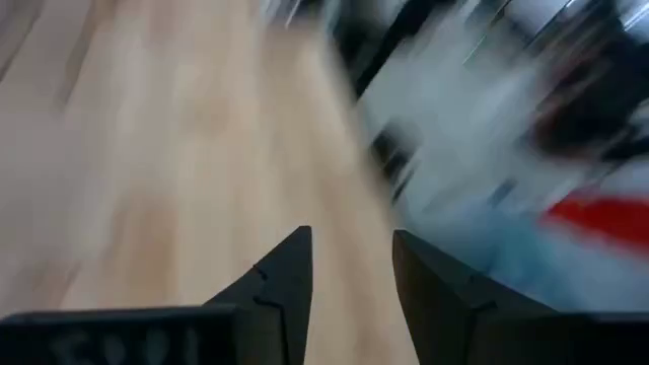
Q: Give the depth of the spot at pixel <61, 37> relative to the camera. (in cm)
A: Roughly 37.1 centimetres
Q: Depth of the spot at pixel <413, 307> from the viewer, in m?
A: Roughly 0.088 metres
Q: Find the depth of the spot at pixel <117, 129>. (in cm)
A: Roughly 33.2 centimetres
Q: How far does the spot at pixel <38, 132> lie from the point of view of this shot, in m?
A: Roughly 0.284 metres
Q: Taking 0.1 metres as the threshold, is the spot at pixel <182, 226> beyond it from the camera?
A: Yes
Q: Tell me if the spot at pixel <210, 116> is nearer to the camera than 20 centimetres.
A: No
